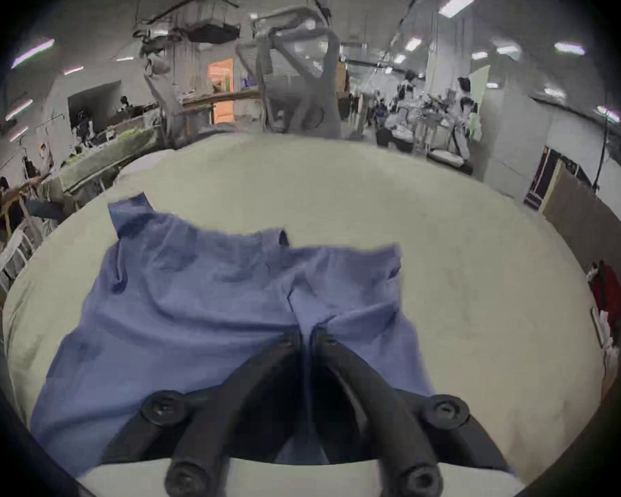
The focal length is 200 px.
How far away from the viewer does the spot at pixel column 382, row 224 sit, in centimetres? The spot at pixel column 382, row 224 sits about 28.4cm away.
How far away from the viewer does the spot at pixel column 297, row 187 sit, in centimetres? The spot at pixel column 297, row 187 sits about 35.5cm away.
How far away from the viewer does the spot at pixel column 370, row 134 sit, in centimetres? The spot at pixel column 370, row 134 sits about 354.7cm away.
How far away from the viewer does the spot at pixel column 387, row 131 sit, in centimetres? The spot at pixel column 387, row 131 sits about 279.2cm away.
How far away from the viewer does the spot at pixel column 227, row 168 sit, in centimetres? The spot at pixel column 227, row 168 sits about 42.3cm away.
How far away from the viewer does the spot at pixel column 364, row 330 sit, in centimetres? The spot at pixel column 364, row 330 sits about 13.8cm away.
